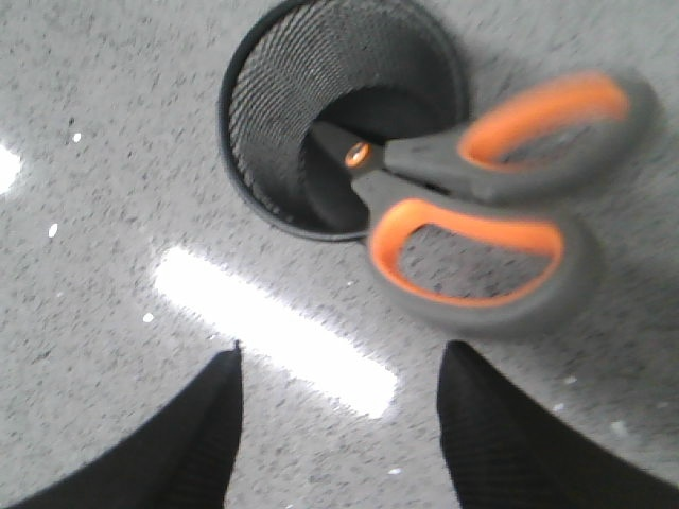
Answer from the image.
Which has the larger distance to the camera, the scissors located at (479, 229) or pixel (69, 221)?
pixel (69, 221)
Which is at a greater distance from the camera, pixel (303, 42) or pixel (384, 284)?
pixel (303, 42)
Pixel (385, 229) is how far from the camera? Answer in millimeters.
187 millimetres
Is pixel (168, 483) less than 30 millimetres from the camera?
nope
